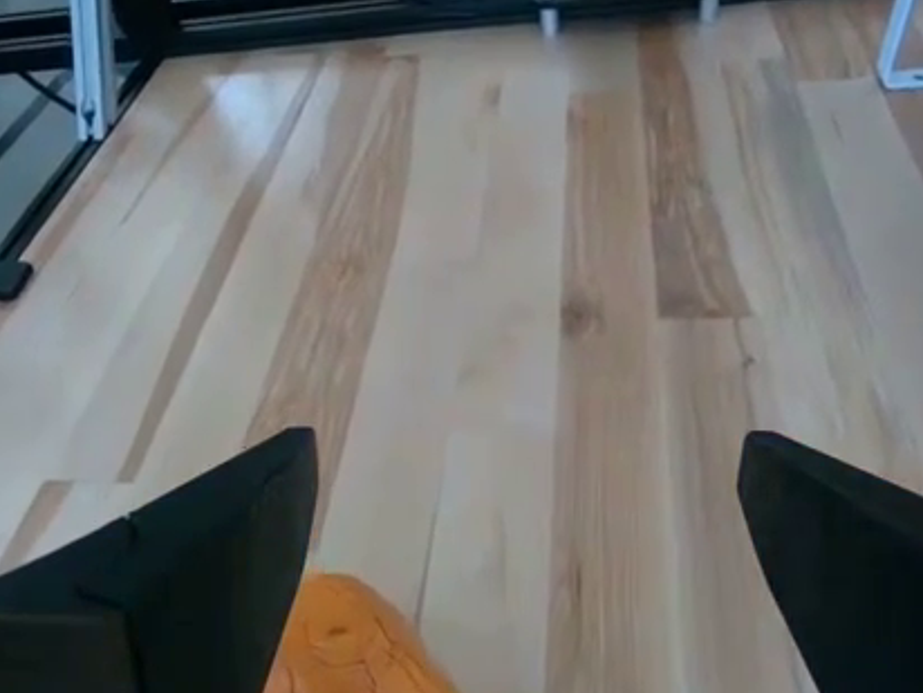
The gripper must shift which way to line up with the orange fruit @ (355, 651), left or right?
left
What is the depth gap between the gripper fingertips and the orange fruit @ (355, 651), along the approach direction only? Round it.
6 centimetres
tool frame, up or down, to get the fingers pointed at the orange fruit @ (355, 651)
down
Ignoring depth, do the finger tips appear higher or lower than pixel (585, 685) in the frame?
higher
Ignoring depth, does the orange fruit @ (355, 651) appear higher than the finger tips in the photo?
no
